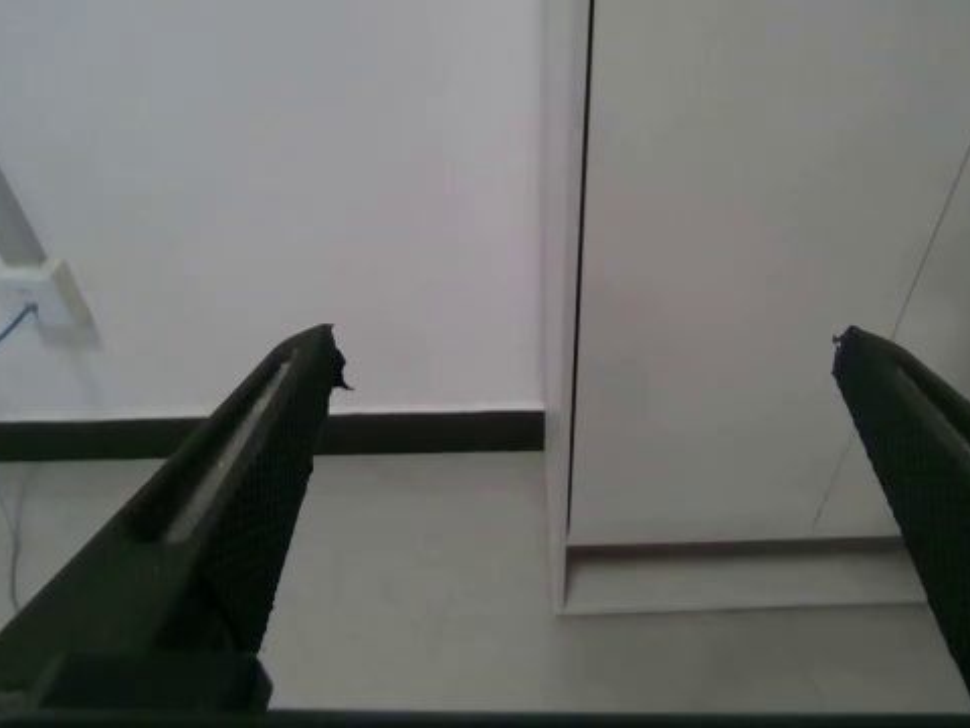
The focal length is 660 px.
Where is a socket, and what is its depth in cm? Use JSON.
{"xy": [39, 284], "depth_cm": 58.9}
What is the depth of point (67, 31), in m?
0.495
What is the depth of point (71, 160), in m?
0.548
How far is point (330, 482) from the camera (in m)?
0.721
